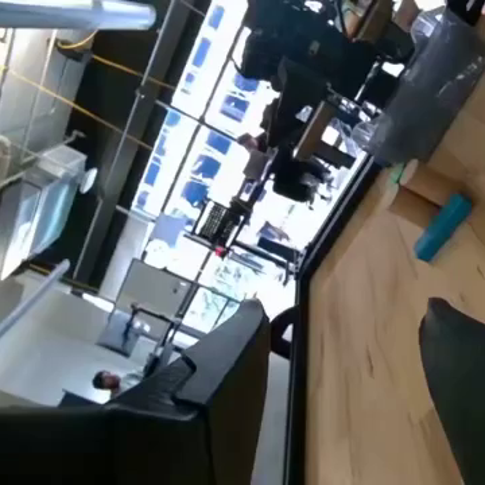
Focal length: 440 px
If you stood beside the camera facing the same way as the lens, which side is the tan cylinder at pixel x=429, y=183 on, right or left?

right

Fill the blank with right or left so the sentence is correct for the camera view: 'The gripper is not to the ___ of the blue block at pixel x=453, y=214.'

right

